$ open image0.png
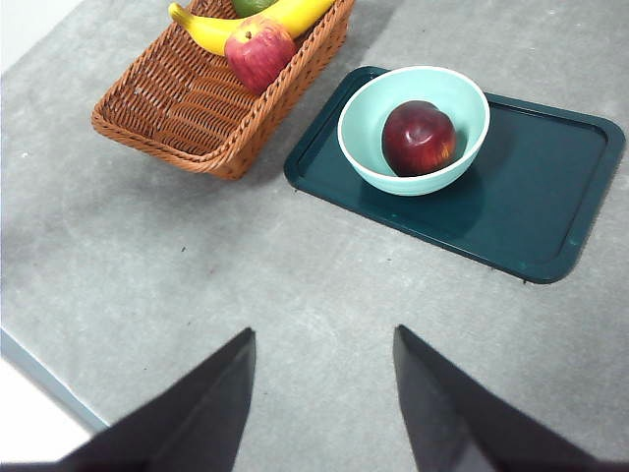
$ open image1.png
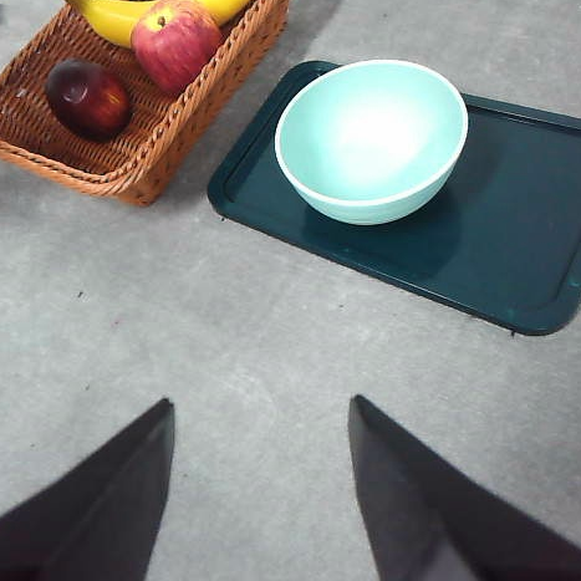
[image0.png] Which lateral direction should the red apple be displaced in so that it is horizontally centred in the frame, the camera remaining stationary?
Left
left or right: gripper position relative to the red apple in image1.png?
Right
